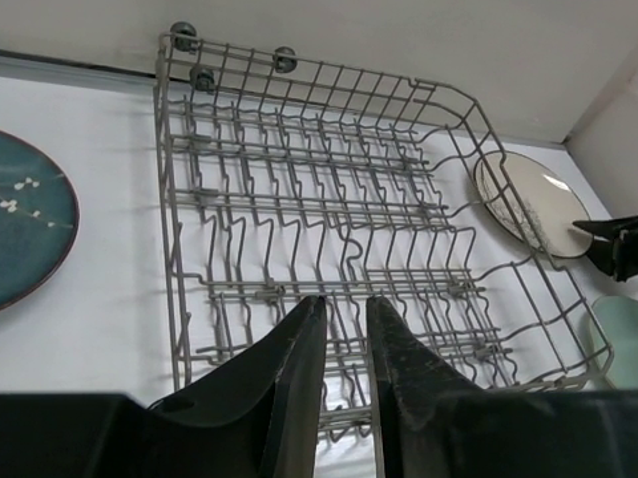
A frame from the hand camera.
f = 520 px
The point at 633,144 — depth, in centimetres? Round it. 88 cm
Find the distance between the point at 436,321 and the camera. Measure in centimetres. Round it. 58 cm
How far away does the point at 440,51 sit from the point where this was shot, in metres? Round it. 0.74 m
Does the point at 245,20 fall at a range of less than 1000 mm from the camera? yes
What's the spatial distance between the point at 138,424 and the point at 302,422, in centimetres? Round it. 7 cm
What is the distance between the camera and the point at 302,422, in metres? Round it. 0.10 m
